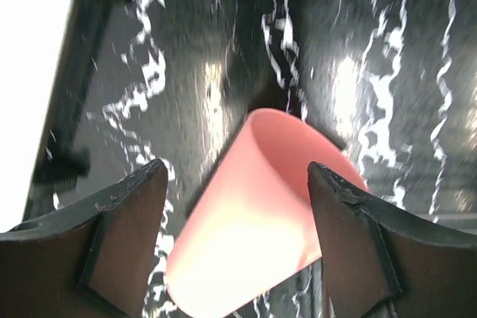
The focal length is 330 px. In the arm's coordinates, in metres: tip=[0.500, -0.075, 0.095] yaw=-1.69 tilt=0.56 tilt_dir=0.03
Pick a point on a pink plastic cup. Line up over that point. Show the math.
Pink plastic cup: pixel (248, 235)
Where the gripper would land: (238, 167)
Error right in the image ≈ 0.005 m
Error up in the image ≈ -0.029 m
Image right, in the arm's axes = (cos(yaw), sin(yaw)) = (cos(-1.69), sin(-1.69)) = (-0.119, -0.993)
Image up, in the arm's axes = (-sin(yaw), cos(yaw)) = (0.993, -0.119)
Move = error right × image right + error up × image up = 0.005 × (-0.119, -0.993) + (-0.029) × (0.993, -0.119) = (-0.029, -0.002) m
New position = tip + move = (0.500, -0.075) + (-0.029, -0.002) = (0.471, -0.077) m
Distance to move = √((-0.029)² + (-0.002)²) = 0.029 m
Lined up before the move (within 0.02 m)? 0.029 ≥ 0.02, so no
